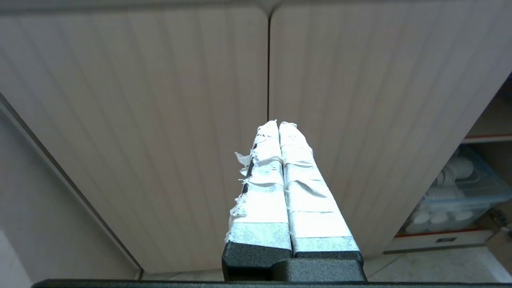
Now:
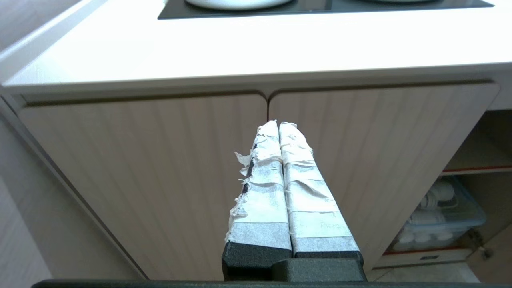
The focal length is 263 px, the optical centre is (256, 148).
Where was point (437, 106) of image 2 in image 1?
[477, 28]
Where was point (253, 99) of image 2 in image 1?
[250, 10]
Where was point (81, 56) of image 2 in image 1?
out of view
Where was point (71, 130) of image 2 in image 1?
[25, 55]
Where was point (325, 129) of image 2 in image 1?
[338, 59]
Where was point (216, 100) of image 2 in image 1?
[203, 11]
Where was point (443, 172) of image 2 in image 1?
[466, 138]
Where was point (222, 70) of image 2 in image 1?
out of view
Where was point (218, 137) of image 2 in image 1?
[207, 69]
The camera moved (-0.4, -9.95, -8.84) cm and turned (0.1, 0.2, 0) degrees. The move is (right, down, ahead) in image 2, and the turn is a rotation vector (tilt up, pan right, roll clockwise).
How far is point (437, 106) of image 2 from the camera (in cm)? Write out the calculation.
Match in image 1: (477, 28)
Lens distortion: small
Corrected for the turn = (477, 28) rotated by (-0.1, -0.2, 0) degrees = (475, 29)
Shift in y = 29 - 106 = -77 px
Pixels from centre = 29 - 148 = -119 px
Depth = (focal length * move down - pixels from centre * move ahead) / shift = (263 * (-9.95) - (-119) * (-8.84)) / (-77) = (-2616.85 - 1051.96) / (-77) = -3668.81 / (-77) = 47.6 cm
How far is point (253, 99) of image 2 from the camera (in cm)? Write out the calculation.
Match in image 1: (250, 10)
Lens distortion: small
Corrected for the turn = (250, 10) rotated by (-0.1, -0.2, 0) degrees = (249, 11)
Shift in y = 11 - 99 = -88 px
Pixels from centre = 11 - 148 = -137 px
Depth = (focal length * move down - pixels from centre * move ahead) / shift = (263 * (-9.95) - (-137) * (-8.84)) / (-88) = (-2616.85 - 1211.08) / (-88) = -3827.93 / (-88) = 43.5 cm
